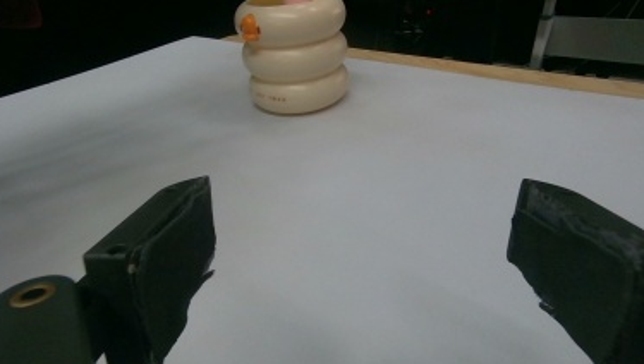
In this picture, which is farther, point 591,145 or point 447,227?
point 591,145

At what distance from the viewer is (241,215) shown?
0.813 ft

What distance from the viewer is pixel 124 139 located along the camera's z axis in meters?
0.36

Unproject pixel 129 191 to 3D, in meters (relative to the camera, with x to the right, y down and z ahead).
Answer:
(-0.146, 0.007, 0.283)

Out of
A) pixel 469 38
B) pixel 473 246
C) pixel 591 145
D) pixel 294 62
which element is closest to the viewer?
pixel 473 246

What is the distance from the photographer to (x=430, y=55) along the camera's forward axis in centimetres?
200.7

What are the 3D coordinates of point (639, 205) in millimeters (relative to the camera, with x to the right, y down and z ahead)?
(190, 14, 221)

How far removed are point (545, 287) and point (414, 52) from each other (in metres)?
1.97

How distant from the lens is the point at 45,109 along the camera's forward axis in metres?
0.44

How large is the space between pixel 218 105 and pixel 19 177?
0.613 feet

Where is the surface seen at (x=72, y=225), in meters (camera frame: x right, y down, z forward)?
(-0.171, 0.030, 0.256)

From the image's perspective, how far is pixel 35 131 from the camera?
0.39 meters

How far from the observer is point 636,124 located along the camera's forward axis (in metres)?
0.29

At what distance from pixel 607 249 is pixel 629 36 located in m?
1.72

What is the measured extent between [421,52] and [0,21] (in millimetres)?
1940

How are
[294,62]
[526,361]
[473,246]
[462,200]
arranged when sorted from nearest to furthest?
[526,361] → [473,246] → [462,200] → [294,62]

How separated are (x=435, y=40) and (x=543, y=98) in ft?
5.99

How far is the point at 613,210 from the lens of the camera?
219 mm

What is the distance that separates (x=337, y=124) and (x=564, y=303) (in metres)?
0.28

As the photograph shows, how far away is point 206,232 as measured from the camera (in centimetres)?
9.0

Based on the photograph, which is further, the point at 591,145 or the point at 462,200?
the point at 591,145

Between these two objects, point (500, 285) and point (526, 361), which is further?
point (500, 285)

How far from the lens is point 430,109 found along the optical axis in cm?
34.8
